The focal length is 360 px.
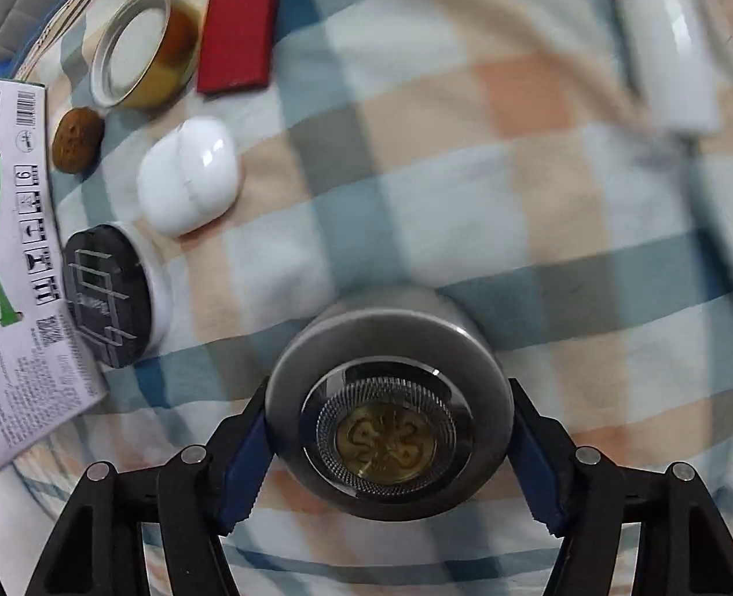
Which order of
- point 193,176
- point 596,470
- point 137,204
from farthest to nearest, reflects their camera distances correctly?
point 137,204, point 193,176, point 596,470

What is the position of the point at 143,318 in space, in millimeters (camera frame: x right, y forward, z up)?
(-112, 153, -11)

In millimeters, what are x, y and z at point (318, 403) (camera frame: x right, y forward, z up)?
(-13, 94, -29)

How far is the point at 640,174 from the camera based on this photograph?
97 mm

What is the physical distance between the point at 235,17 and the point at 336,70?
0.06 meters

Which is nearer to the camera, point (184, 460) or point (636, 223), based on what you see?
point (184, 460)

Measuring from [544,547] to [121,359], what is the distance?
25.6cm

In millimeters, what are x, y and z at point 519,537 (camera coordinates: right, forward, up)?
(81, 150, -132)

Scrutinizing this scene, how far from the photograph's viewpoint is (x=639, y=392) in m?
0.12

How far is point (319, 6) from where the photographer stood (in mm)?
112

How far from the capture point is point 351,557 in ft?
0.59

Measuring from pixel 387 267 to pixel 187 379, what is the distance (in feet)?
0.42

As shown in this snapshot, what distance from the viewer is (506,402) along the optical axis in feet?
0.29

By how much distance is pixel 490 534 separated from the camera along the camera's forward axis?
0.15 meters

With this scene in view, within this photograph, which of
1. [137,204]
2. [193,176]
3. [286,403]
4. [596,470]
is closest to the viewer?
[596,470]

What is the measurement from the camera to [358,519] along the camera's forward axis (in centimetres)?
16.8

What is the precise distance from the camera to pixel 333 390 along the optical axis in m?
0.09

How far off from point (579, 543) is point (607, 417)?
10.1 centimetres

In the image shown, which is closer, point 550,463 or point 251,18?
point 550,463

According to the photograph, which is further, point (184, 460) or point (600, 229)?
point (600, 229)

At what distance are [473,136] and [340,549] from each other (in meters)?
0.23

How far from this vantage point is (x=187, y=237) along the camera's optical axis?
0.16 metres

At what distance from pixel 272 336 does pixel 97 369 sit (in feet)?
0.48
